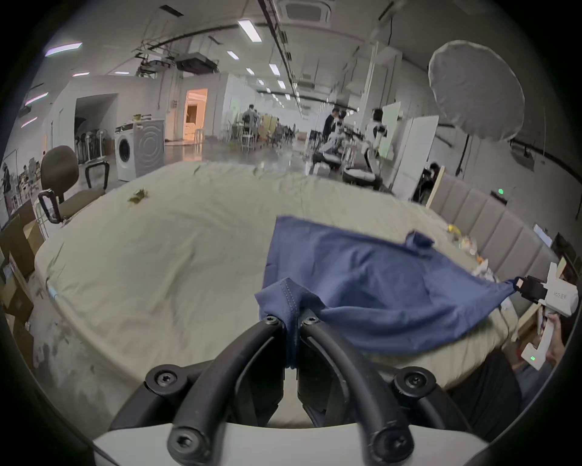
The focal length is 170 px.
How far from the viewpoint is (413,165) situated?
2434mm

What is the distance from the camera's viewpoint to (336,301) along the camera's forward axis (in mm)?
278

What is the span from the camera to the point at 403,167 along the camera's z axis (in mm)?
2798

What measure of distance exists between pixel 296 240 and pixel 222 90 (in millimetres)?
7429

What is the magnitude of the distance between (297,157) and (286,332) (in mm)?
5268

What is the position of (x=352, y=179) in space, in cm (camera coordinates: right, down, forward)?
(105.6, -92.4, 274.7)

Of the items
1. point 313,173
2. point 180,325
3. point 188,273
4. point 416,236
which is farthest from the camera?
point 313,173

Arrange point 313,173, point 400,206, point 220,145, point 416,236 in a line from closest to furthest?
1. point 416,236
2. point 400,206
3. point 313,173
4. point 220,145

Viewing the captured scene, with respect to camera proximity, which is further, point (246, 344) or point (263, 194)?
point (263, 194)

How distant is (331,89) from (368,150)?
19.009 ft

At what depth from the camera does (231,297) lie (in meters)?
0.26

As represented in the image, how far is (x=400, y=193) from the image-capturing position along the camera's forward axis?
287.0 centimetres

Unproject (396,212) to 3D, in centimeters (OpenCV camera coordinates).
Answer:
(55.3, -11.0, 80.0)

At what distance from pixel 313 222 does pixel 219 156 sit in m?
4.10

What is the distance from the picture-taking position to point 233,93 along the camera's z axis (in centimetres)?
527.2

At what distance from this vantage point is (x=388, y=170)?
346.2 cm

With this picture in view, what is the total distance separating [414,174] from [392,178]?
0.88 m

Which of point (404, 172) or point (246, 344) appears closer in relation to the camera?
point (246, 344)

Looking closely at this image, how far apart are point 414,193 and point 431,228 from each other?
2271 millimetres

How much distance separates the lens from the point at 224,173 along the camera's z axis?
80.8cm

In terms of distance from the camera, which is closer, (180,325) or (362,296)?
(180,325)

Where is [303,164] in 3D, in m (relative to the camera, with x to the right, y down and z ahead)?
(0.308, -1.726, 4.087)

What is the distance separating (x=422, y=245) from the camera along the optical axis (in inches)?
20.01
